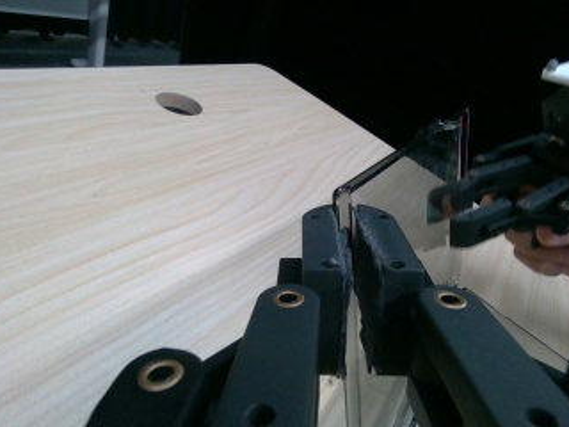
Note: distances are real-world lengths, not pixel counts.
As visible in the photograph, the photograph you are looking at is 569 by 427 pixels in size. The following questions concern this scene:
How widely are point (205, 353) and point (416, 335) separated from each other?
0.167m

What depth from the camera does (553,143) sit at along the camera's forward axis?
0.257m

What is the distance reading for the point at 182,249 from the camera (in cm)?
27.0

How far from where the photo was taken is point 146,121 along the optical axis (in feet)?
1.242

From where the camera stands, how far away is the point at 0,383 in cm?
17.5

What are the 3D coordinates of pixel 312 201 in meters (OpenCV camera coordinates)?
(0.027, -0.011, 0.371)

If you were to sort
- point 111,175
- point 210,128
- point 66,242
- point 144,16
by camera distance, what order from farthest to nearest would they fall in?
point 144,16 → point 210,128 → point 111,175 → point 66,242

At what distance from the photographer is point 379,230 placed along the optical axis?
0.306 ft

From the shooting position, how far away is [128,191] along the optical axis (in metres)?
0.296

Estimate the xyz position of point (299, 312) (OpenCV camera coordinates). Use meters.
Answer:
(0.003, 0.017, 0.069)

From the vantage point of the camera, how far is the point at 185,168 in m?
0.343

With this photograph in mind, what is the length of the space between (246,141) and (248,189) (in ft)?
0.284

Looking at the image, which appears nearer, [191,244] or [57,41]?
[191,244]

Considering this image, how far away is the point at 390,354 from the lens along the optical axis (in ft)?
0.259

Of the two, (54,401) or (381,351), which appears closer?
(381,351)

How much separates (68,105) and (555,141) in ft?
1.299

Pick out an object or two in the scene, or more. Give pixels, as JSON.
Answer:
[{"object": "lid", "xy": [397, 191]}]

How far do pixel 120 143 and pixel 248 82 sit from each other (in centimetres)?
25.9
